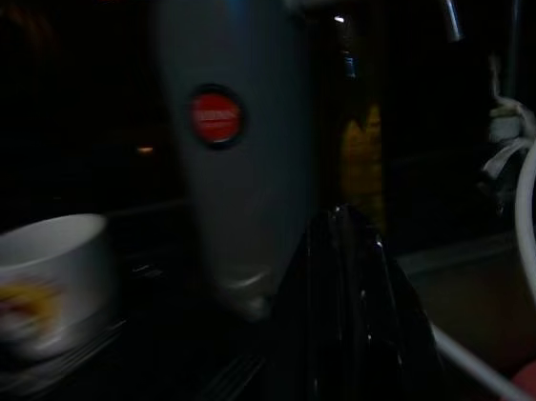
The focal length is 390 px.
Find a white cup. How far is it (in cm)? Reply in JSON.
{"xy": [58, 286], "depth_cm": 27.5}
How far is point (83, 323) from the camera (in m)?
0.289
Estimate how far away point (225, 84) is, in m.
0.274
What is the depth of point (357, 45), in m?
0.346
